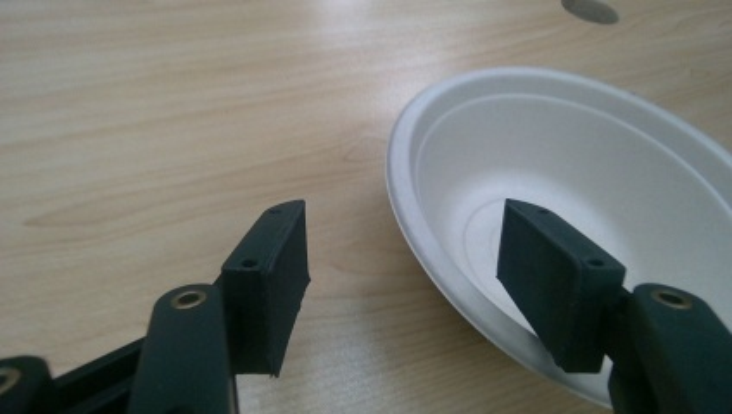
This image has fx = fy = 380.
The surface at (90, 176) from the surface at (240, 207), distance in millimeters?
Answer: 66 millimeters
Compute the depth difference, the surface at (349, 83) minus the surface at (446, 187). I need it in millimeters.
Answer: 60 millimeters
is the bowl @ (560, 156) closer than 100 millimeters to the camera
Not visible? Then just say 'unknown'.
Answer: no
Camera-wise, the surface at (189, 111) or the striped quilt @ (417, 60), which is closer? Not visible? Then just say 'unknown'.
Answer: unknown
